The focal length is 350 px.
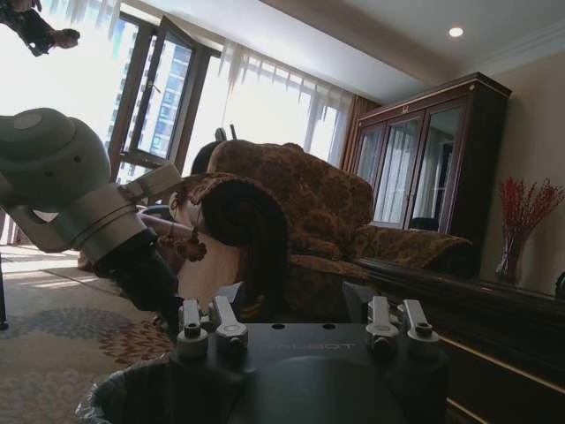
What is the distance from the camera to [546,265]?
7.587 feet

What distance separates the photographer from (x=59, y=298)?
1.58 metres

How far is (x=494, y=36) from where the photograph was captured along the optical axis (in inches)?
113.07

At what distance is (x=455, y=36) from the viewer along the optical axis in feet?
9.77

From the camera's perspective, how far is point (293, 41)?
3.22 meters

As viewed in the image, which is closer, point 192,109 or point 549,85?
point 549,85

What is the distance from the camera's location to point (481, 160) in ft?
8.93

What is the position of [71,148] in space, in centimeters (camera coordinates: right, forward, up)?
(-18.8, 31.0, 5.9)

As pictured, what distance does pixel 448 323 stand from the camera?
0.58 meters

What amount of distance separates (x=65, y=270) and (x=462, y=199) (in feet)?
9.25

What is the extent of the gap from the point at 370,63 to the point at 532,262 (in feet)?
7.17

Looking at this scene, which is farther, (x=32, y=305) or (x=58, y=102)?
(x=58, y=102)

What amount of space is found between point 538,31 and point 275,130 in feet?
7.91

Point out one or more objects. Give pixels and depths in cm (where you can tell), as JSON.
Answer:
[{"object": "armchair", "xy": [266, 230], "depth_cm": 110.4}, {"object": "windows", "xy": [169, 106]}, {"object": "ceiling spotlight", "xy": [456, 33], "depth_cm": 292.2}]

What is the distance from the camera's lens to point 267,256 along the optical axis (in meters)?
1.11

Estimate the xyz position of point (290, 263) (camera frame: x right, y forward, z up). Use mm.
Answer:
(42, 1156, -165)

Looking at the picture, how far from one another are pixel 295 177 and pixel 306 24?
177.3 cm

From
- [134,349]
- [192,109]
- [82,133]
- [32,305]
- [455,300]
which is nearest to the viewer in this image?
[82,133]
